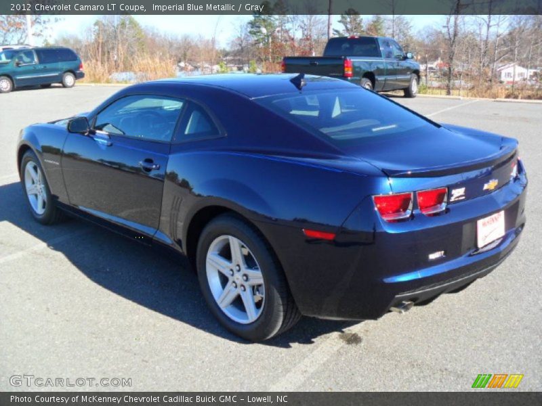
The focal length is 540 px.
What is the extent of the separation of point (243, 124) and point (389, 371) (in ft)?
5.49

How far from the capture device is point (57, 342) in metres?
3.31

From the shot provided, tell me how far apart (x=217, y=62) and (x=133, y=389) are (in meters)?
26.2

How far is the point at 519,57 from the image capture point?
35938 millimetres

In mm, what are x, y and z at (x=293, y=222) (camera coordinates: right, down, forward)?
(120, 105, 2863)

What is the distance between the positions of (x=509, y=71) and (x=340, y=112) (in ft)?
119

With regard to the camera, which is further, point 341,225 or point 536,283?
point 536,283

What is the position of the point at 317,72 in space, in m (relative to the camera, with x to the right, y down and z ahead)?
(1.23, -3.48, 14.41)

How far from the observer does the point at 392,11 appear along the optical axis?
114 ft

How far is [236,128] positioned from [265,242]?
78 centimetres

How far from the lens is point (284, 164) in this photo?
300cm

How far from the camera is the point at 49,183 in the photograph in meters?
5.07

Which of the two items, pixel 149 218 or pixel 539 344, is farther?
pixel 149 218

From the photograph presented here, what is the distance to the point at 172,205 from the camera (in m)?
3.62

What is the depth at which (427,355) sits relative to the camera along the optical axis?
3.05 m

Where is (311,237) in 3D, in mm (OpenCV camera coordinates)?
(209, 181, 2812)

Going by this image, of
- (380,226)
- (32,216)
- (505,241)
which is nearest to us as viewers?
(380,226)

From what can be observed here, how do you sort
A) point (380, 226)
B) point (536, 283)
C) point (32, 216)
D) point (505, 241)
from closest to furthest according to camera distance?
point (380, 226) < point (505, 241) < point (536, 283) < point (32, 216)

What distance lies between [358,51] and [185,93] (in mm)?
13256

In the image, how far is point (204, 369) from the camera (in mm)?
3000

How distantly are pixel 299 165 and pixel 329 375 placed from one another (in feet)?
3.75

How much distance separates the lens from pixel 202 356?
3125mm

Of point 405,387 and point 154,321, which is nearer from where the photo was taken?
point 405,387
